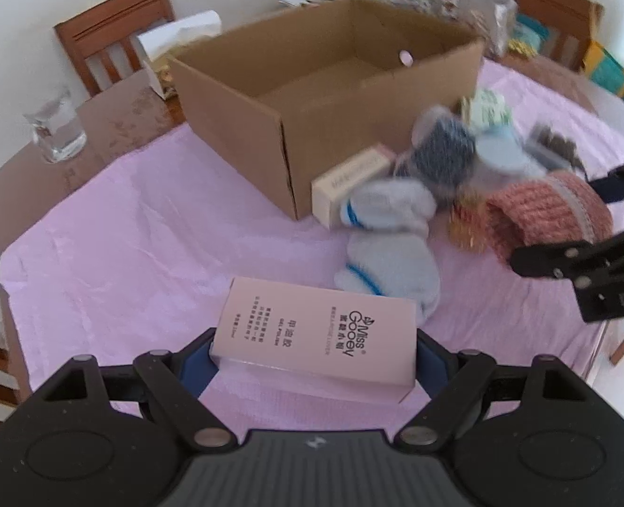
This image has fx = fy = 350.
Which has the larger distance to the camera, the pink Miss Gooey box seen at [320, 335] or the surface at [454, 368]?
the pink Miss Gooey box seen at [320, 335]
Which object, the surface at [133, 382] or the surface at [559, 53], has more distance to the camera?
the surface at [559, 53]
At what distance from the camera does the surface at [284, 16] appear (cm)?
around 36.8cm
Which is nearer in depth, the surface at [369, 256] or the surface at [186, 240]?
the surface at [369, 256]
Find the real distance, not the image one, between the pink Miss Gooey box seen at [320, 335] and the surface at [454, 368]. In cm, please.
around 5.1cm
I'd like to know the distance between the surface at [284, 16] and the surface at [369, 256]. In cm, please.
around 33.8cm
